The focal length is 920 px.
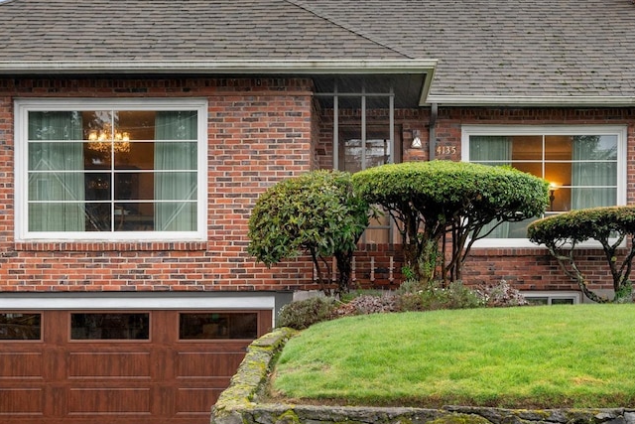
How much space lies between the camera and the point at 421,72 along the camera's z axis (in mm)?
10784

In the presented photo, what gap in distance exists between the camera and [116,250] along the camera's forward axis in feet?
35.4

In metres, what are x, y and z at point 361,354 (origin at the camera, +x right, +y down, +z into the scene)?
(0.34, 1.12, 7.26)

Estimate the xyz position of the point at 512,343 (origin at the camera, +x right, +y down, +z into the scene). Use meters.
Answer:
(1.55, 1.04, 7.47)

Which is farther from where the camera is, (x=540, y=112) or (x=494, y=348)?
(x=540, y=112)

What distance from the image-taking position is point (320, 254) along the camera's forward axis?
387 inches

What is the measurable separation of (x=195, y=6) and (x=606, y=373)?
7336 mm

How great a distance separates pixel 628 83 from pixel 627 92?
338 millimetres

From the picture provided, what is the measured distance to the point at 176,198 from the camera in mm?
10969

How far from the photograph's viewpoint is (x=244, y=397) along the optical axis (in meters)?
6.59

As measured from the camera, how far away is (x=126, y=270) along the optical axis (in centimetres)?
1082

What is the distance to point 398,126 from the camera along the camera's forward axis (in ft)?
43.4

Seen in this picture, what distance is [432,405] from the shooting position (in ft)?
21.1

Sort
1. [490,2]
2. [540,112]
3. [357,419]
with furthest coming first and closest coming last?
[490,2]
[540,112]
[357,419]

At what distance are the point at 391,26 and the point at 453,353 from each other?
8713 millimetres

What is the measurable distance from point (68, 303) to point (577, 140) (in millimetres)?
7347

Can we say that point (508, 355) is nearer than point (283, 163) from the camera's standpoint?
Yes

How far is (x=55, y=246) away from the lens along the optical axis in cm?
1072

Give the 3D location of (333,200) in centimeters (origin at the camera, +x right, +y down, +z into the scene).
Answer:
(17, -13, 971)

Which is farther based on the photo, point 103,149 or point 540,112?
point 540,112

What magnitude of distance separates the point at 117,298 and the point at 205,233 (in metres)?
1.32

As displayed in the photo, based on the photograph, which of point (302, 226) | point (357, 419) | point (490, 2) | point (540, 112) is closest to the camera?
point (357, 419)

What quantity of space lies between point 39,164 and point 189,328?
268 cm
